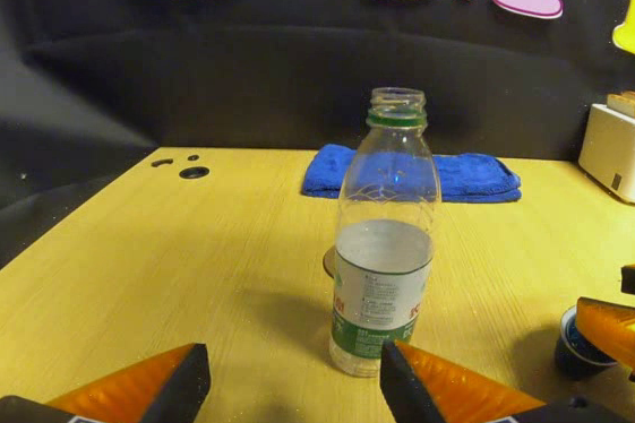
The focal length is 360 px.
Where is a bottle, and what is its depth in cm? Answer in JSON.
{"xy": [391, 181], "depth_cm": 16.7}
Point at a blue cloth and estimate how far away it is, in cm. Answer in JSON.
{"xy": [475, 179], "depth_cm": 48.0}
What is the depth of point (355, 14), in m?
0.49
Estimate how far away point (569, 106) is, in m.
0.53
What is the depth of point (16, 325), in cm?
26.0
